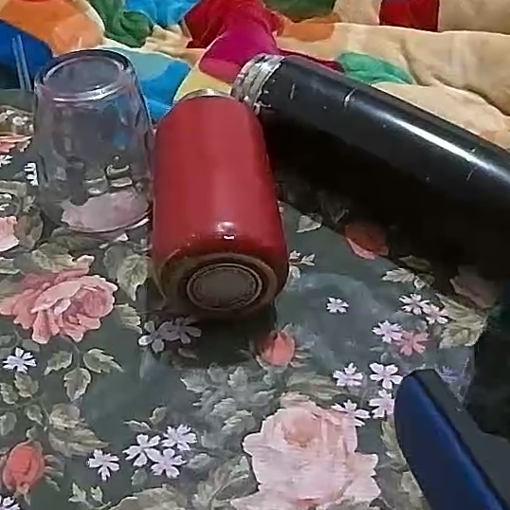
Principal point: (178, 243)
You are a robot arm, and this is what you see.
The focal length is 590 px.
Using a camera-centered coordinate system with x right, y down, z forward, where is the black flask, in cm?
11.4, -3.4, 28.8
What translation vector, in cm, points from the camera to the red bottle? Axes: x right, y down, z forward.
1.5, -0.2, 25.2
